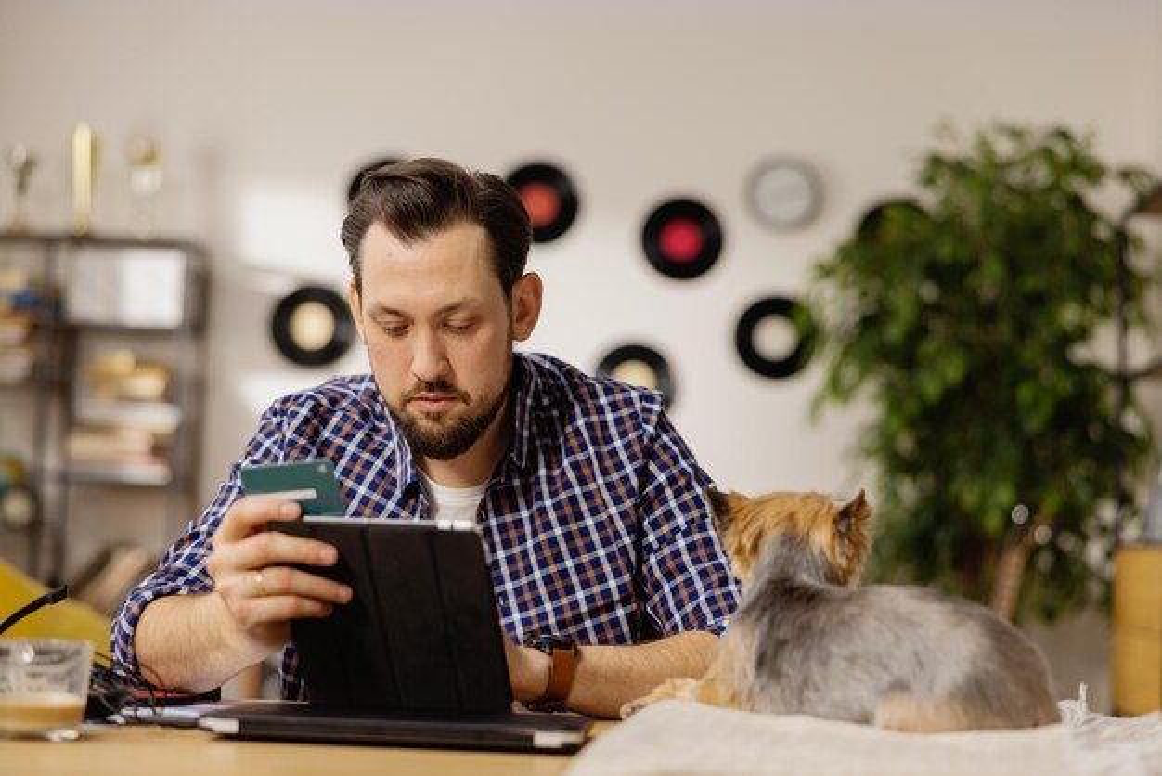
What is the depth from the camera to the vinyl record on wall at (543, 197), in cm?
632.4
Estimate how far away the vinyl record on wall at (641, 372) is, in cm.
632.4
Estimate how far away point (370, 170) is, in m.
6.410
